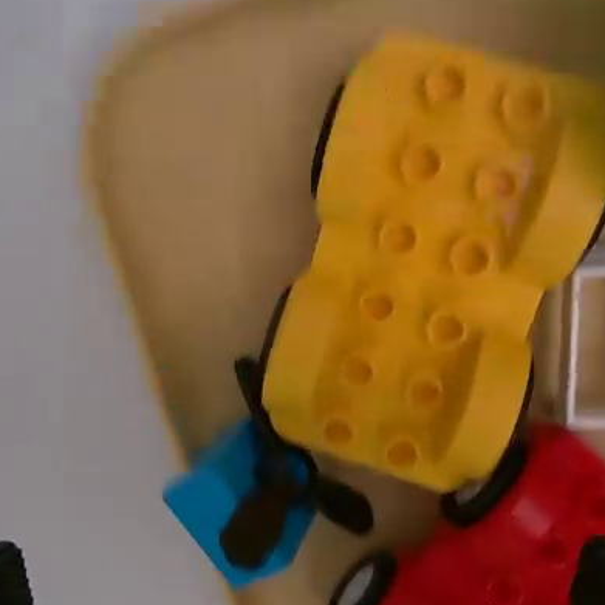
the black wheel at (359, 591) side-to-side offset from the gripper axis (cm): right by 1.6
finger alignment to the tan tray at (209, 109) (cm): left by 2.4 and up by 6.1
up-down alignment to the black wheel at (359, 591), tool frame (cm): down by 5.8
